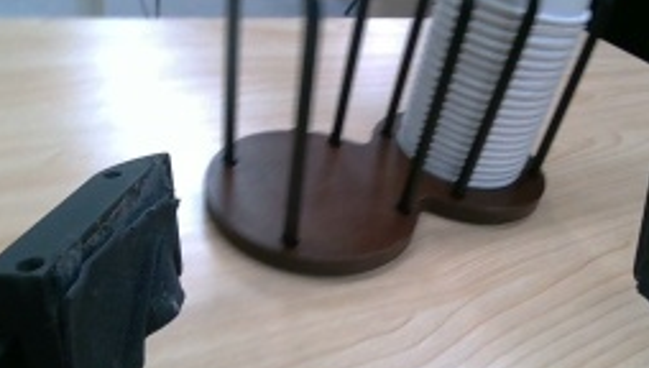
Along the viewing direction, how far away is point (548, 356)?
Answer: I'd say 22.5 cm.
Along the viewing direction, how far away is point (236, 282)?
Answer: I'd say 23.1 cm.
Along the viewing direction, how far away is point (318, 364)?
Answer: I'd say 20.4 cm.
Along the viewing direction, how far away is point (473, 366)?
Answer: I'd say 21.5 cm.
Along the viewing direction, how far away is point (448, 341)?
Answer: I'd say 22.3 cm.
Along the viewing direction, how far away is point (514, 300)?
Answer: I'd say 25.0 cm.
